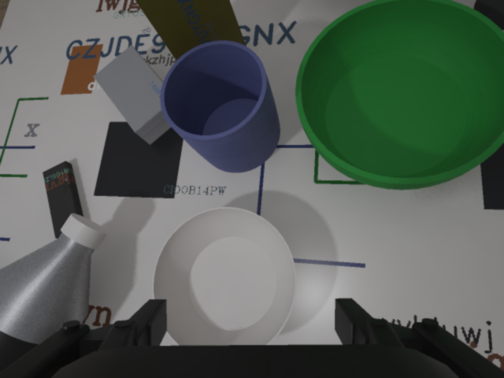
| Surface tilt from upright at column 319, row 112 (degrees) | 37 |
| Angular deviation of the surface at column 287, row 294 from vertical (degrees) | 31 |
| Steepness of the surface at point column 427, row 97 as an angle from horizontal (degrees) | 0 |
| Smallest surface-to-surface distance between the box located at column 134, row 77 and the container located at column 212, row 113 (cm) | 1.7 |
